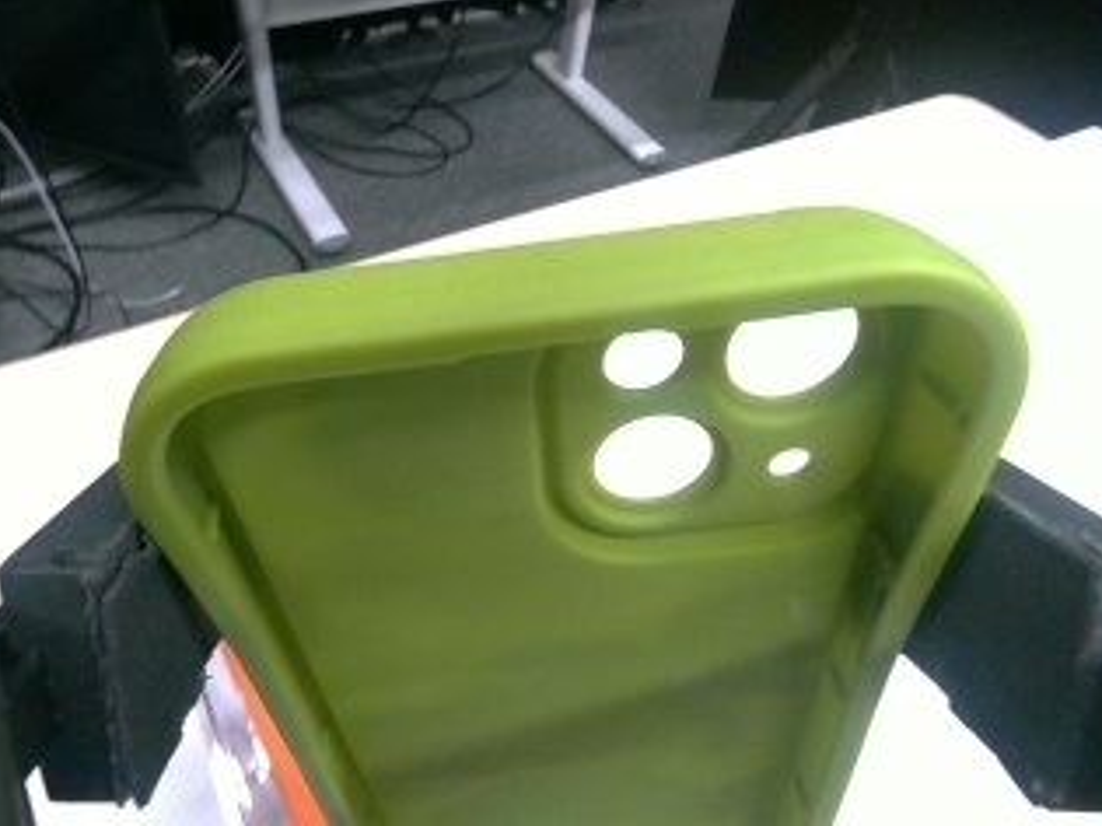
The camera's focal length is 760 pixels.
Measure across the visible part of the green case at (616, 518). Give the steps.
Physical span: about 7.6 cm
Edges: (141, 518), (967, 518)
Span in the image = 967 - 141 = 826 px
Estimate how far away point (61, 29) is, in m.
1.195
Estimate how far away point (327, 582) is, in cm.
8.3
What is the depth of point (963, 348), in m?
0.065
